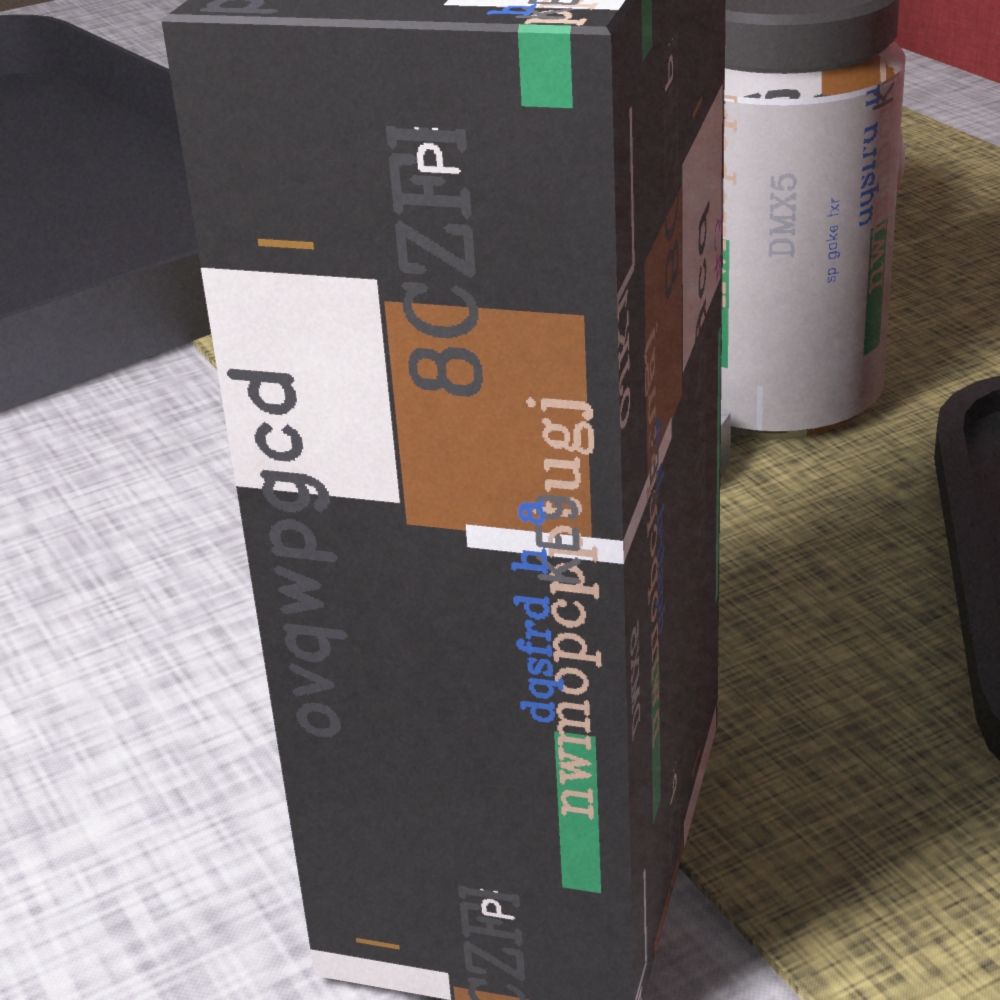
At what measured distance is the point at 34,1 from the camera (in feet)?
12.391

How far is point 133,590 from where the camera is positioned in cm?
46.0

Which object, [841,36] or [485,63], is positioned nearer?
[485,63]

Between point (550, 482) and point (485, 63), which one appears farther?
point (550, 482)

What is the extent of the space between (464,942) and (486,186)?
0.488 ft

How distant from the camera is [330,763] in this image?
1.012 feet

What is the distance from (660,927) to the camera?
343mm

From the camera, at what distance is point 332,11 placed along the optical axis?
0.238 meters

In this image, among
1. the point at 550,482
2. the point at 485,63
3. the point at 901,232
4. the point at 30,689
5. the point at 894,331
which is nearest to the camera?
the point at 485,63

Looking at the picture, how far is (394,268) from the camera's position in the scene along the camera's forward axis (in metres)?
0.252

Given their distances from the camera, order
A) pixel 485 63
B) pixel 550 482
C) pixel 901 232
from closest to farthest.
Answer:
1. pixel 485 63
2. pixel 550 482
3. pixel 901 232

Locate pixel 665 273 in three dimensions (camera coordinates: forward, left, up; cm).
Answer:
(27.9, -2.6, 3.6)

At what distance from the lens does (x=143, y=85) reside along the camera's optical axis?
29.17 inches

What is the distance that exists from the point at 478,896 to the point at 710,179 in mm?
134

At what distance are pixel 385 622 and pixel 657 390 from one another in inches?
2.28

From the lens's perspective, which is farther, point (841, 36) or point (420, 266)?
point (841, 36)

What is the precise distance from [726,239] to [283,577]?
0.220 metres

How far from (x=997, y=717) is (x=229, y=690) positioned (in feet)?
0.579

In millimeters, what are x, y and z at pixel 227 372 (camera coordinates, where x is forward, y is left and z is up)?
(270, 42, 19)

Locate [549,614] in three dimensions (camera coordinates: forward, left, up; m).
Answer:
(0.278, -0.008, -0.018)

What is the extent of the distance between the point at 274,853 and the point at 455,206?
178 mm

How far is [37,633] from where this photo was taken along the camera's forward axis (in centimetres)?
44.6

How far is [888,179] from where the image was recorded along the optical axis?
1.538ft
